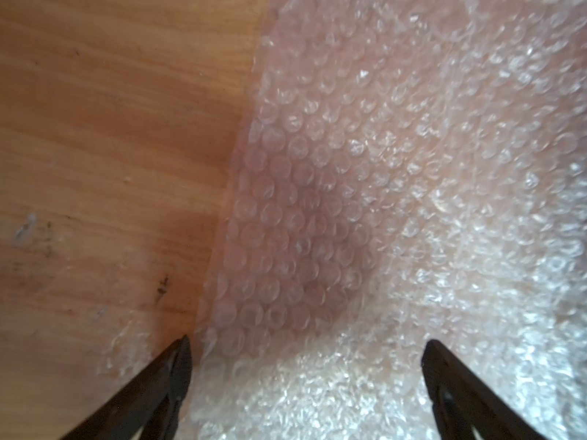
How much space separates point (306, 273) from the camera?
10.9 cm

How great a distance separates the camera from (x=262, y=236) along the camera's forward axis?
0.105 metres

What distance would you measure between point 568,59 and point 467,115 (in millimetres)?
54

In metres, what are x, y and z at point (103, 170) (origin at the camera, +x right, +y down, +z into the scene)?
(-0.070, -0.017, 0.095)

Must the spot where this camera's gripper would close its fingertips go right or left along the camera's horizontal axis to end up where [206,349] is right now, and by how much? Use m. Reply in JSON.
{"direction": "left", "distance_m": 0.041}

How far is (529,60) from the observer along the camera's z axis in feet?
0.336

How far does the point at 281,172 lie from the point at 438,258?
82mm

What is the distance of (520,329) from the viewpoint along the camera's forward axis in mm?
113

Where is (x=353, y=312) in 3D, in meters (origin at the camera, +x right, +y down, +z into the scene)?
(0.028, 0.040, 0.113)

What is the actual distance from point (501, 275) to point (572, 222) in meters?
0.041

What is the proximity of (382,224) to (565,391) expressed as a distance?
0.397 ft

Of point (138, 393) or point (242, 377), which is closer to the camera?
point (138, 393)

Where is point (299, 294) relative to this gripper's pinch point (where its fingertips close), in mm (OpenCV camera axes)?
(-3, -17, 12)

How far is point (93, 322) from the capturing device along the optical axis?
0.095 m

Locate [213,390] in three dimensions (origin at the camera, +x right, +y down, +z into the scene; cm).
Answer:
(-3.2, 6.4, 10.3)

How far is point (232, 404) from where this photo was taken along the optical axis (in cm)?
10.5

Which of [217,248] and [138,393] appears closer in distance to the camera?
[138,393]

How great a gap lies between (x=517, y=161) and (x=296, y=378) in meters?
0.135

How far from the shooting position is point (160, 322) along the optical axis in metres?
0.099

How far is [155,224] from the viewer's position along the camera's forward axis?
3.86 inches

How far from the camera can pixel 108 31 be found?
95 millimetres

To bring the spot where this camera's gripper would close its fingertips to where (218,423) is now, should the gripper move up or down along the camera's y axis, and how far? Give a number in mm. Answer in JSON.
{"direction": "down", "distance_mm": 29}

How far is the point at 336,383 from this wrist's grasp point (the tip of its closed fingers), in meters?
0.030

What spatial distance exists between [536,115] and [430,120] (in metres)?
0.051
